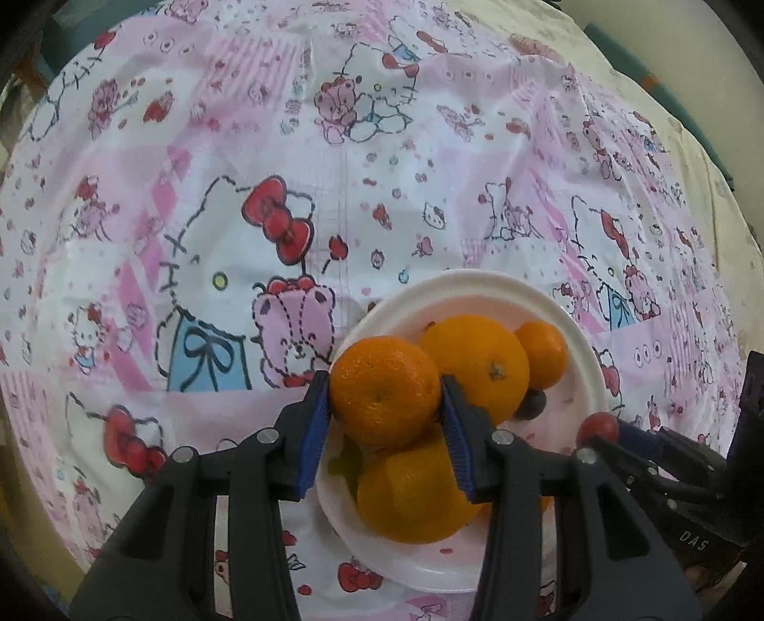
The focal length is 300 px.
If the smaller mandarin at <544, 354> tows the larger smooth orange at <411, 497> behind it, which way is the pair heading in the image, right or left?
right

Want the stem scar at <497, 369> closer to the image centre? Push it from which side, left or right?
right

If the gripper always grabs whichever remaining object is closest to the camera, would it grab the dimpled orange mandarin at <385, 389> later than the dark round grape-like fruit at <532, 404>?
no

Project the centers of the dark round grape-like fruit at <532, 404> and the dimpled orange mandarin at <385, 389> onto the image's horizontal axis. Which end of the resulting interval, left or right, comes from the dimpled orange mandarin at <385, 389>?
left

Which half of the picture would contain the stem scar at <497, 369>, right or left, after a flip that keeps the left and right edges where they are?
right

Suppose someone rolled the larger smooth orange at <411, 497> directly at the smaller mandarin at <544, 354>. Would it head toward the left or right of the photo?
right

